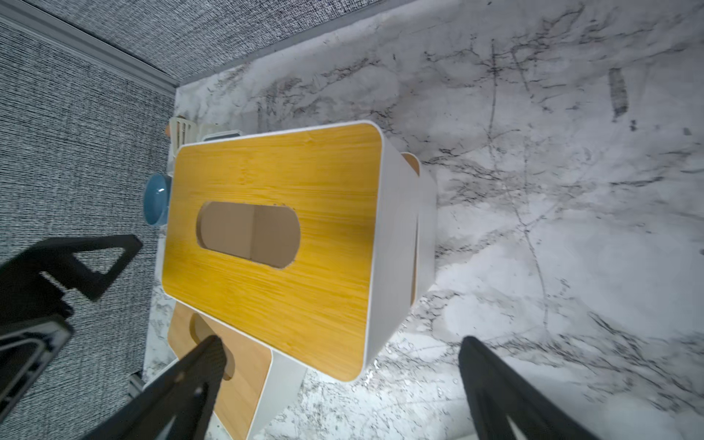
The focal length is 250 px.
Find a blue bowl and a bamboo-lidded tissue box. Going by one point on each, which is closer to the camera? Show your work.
Blue bowl: at (157, 191), depth: about 58.7 cm
Bamboo-lidded tissue box: at (299, 237), depth: about 15.3 cm
Depths: 15.3 < 58.7
Closer to the camera: bamboo-lidded tissue box
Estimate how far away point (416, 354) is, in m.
0.289
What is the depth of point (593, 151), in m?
0.223
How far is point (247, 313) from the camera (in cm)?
15.9
